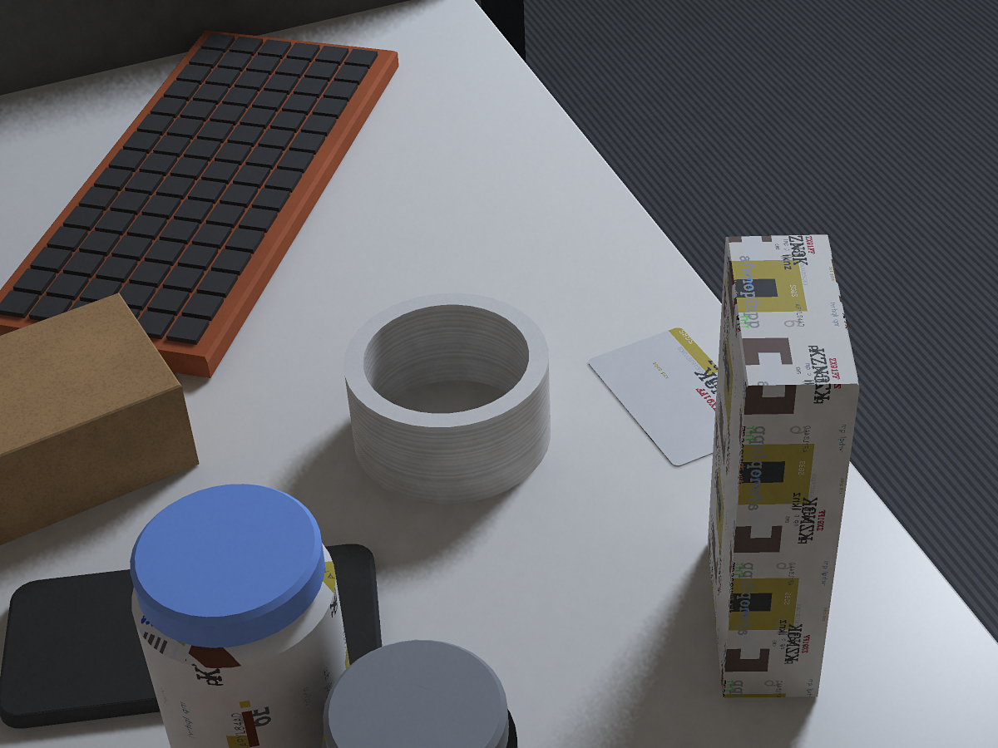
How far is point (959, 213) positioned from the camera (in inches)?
88.84

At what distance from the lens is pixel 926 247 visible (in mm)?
2203

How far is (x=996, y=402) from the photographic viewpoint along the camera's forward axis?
6.476 feet

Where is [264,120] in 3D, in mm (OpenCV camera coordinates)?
(-137, -148, 976)

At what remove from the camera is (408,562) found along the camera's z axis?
2.408ft

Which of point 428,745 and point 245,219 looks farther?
point 245,219

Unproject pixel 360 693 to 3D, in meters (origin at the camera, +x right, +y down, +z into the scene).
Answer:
(-0.046, 0.105, 0.552)

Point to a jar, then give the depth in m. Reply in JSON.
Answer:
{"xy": [238, 618], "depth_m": 0.536}

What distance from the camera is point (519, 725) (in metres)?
0.666

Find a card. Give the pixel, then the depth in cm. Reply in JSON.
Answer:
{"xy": [665, 391], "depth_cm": 80.9}

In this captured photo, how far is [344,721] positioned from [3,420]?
275 millimetres

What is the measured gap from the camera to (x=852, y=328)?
208.6 cm

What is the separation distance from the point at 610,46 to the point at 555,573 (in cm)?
199.5

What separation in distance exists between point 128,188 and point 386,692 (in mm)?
464

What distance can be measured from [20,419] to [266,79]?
0.346 meters

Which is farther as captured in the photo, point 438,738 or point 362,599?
point 362,599

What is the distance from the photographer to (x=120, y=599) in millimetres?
714

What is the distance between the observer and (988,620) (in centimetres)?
172.8

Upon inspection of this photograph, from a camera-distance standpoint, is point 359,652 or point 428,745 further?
point 359,652
